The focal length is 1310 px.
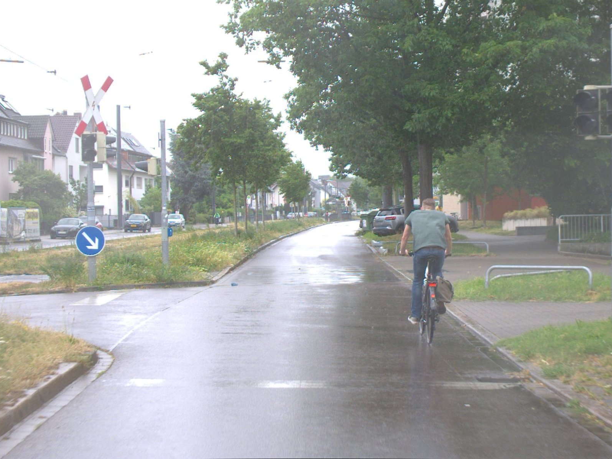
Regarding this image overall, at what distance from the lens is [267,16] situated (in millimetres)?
45287

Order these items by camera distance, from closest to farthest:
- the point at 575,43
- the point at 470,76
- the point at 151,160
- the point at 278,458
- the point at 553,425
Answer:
the point at 278,458
the point at 553,425
the point at 151,160
the point at 575,43
the point at 470,76

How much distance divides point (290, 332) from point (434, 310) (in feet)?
7.27

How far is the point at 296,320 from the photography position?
1854cm

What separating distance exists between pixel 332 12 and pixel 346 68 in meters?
2.04

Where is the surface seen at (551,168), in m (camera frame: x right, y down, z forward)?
(9.46, -2.35, 50.39)

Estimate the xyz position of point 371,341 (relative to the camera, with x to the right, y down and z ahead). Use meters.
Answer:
(0.76, 1.30, 15.33)

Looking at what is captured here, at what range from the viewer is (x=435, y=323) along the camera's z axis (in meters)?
15.1

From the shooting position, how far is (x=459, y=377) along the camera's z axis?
1506 cm

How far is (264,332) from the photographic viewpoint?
16.6 meters

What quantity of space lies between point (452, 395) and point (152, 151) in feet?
42.2

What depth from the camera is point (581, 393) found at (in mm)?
10983

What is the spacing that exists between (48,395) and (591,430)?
13.6 ft

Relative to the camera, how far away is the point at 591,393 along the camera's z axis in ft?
35.9

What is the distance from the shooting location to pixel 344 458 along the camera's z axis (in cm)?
837

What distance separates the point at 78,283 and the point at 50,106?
364cm

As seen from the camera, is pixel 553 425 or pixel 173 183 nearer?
pixel 553 425

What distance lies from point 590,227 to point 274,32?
40.5ft

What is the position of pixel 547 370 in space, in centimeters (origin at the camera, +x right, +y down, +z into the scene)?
(234, 136, 1271)

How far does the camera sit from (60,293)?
965 inches

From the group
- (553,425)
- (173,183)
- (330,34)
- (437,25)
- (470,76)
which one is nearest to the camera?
(553,425)

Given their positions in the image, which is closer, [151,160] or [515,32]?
[151,160]

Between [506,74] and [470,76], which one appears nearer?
[506,74]
